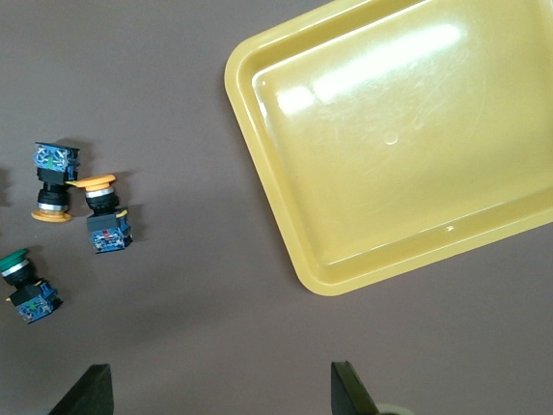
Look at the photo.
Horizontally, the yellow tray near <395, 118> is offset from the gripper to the right.
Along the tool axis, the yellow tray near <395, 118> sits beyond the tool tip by 22 cm.
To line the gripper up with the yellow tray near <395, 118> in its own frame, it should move 16 cm right and 15 cm up.
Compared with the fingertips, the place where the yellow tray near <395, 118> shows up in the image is higher.
